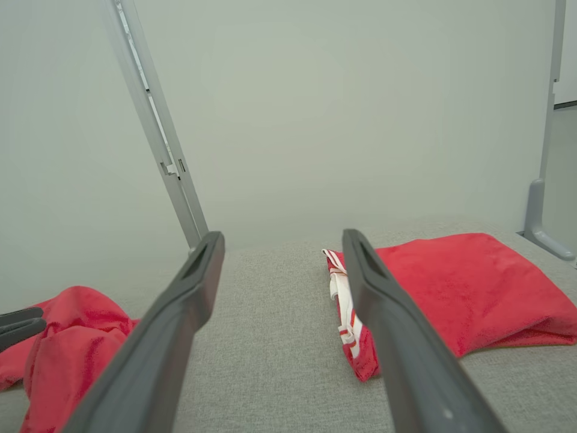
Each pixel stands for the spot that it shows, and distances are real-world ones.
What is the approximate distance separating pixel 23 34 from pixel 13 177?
379 mm

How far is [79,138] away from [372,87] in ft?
2.54

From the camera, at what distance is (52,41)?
66.0 centimetres

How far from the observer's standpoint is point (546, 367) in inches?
9.42

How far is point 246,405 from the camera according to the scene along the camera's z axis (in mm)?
251

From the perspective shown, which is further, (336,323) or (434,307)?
(336,323)

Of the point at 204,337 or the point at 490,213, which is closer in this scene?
the point at 204,337

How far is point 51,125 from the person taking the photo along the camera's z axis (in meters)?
0.73

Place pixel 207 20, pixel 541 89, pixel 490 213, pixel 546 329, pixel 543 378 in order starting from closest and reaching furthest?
pixel 543 378
pixel 546 329
pixel 207 20
pixel 541 89
pixel 490 213

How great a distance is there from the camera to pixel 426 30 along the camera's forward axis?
27.88 inches

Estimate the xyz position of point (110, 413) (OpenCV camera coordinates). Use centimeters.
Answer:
(-3.2, 3.6, 5.1)

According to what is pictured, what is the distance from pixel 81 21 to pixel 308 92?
1.853ft

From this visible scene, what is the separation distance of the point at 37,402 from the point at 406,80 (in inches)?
33.98

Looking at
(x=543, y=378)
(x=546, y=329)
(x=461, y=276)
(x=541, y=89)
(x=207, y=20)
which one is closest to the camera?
(x=543, y=378)

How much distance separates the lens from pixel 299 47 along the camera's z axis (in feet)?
2.30

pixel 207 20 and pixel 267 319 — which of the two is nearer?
pixel 267 319

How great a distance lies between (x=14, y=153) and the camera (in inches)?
29.53

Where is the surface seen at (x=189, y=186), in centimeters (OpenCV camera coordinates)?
(-27.6, -8.4, 81.4)

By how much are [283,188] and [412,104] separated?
39.3 cm

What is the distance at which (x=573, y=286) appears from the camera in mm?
322

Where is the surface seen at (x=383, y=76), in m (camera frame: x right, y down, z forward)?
(0.234, -0.344, 0.739)

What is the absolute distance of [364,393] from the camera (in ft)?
0.81

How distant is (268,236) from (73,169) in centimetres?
57.7
